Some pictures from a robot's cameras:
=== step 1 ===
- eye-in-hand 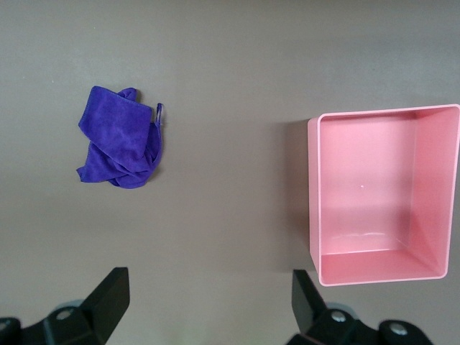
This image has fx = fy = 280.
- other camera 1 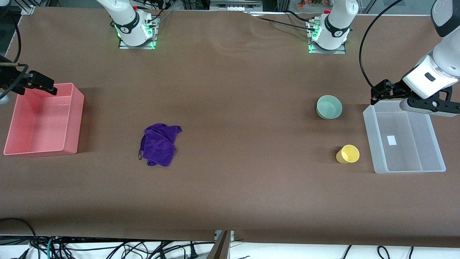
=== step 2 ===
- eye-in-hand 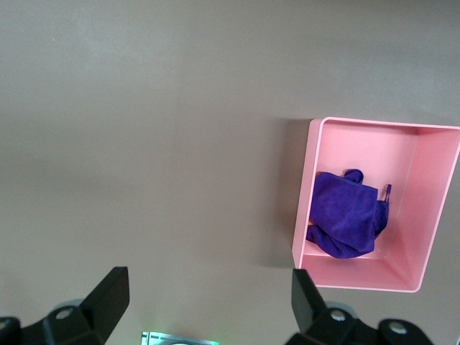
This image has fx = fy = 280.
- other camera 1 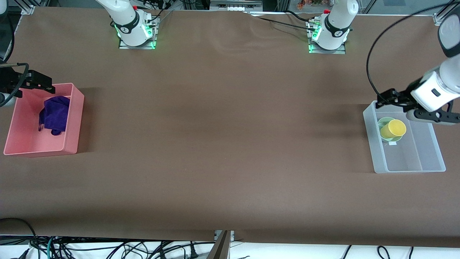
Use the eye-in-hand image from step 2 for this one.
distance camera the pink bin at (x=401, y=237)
Around 60.5 cm
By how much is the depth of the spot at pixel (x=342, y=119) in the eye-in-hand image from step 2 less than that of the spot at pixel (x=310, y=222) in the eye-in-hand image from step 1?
14.1 cm
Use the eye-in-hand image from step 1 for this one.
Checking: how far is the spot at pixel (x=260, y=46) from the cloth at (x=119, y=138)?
Around 33.0 cm
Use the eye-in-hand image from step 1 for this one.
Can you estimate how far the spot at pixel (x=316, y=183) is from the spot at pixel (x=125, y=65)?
Around 43.2 cm
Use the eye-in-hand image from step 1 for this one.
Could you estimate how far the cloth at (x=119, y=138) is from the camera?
Around 55.1 cm
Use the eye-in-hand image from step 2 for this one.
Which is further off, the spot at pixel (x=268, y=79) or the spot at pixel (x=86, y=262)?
The spot at pixel (x=86, y=262)
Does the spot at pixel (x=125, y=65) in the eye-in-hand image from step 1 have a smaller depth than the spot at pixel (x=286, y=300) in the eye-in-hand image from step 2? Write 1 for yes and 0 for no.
1
